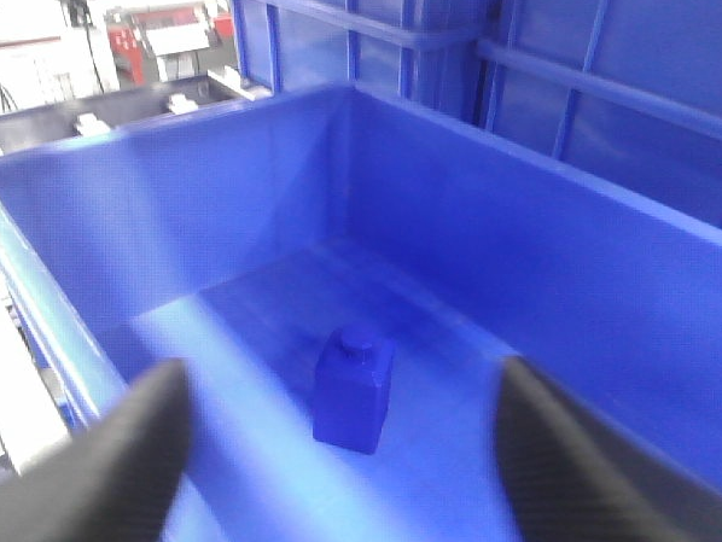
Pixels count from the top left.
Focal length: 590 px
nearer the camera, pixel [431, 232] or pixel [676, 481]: pixel [676, 481]
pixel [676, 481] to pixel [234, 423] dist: 0.388 m
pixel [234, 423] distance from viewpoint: 0.434 m
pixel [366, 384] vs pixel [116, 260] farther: pixel [116, 260]
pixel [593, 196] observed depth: 0.404 m
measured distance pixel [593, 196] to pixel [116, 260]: 0.366 m
